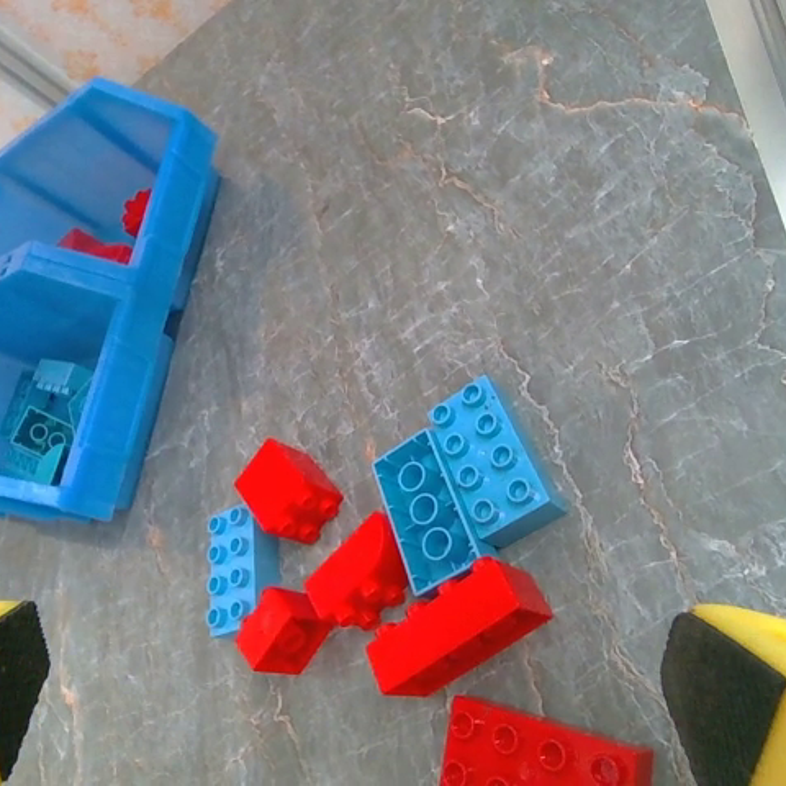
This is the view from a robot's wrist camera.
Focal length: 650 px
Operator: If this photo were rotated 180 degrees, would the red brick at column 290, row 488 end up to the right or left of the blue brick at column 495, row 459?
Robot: right
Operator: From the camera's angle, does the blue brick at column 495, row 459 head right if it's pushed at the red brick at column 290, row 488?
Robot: no
